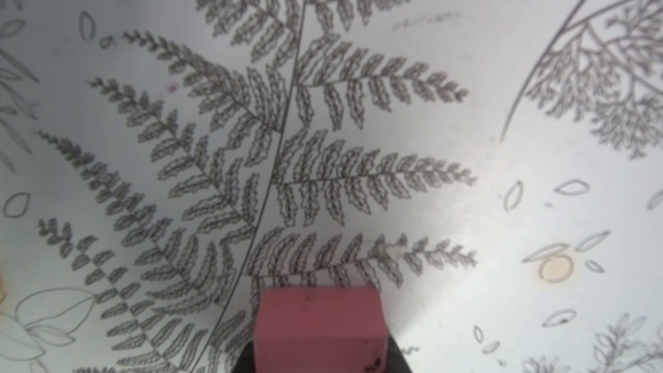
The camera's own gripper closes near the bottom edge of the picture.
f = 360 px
- the pink block at <320, 330> height off gripper centerline, wrist view (cm; count up as positive): 2.3
